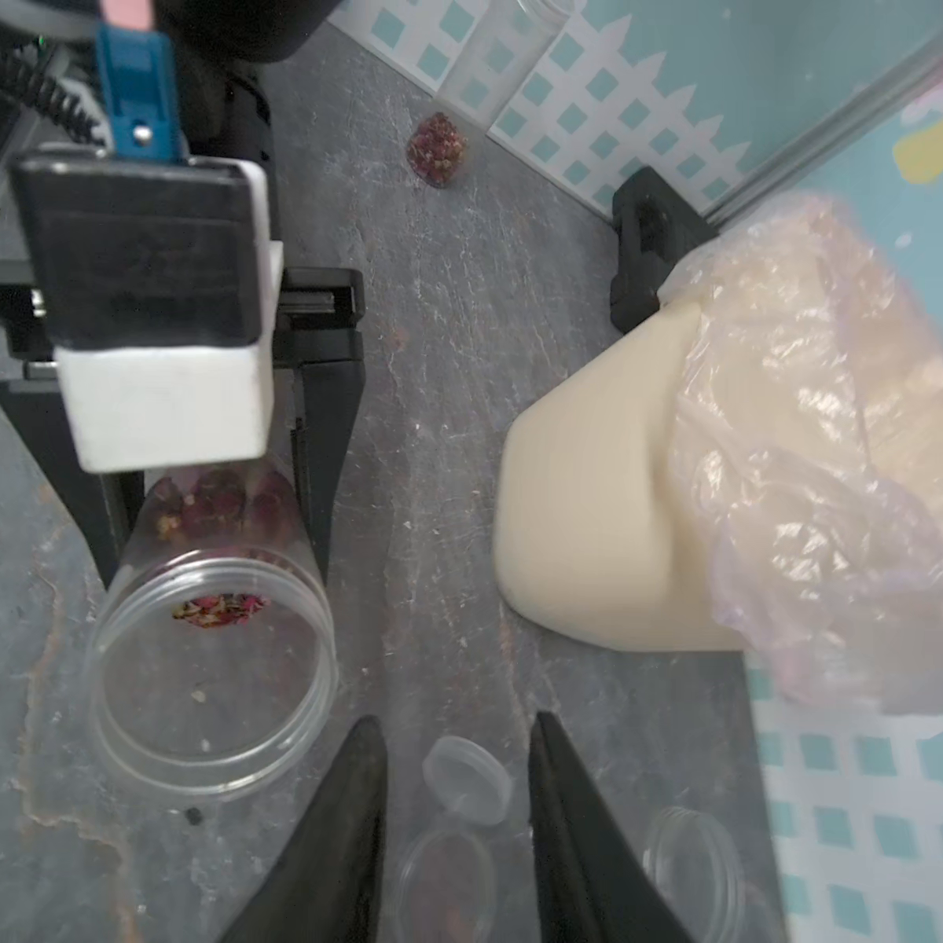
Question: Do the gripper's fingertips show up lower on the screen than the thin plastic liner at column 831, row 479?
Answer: yes

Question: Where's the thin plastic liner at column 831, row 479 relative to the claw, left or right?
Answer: right

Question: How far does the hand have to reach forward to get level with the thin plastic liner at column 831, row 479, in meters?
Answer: 0.120 m

